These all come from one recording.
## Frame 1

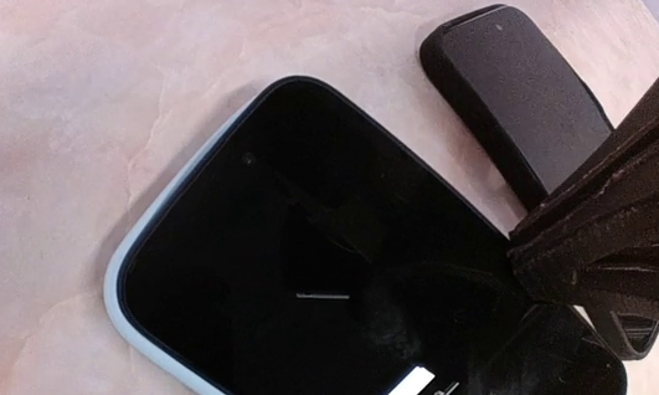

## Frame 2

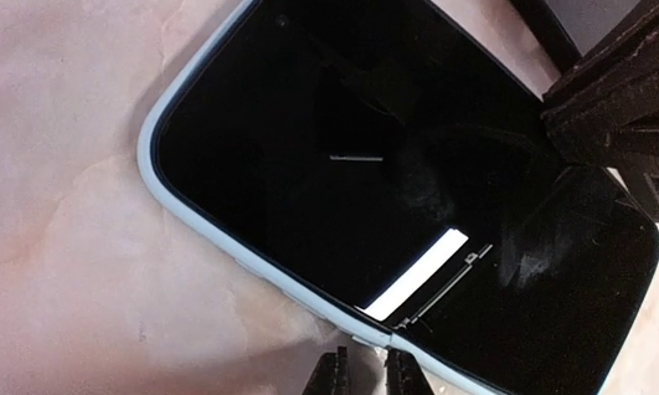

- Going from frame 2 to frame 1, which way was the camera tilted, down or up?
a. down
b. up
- b.
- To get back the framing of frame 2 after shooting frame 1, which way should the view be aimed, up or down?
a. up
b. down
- b.
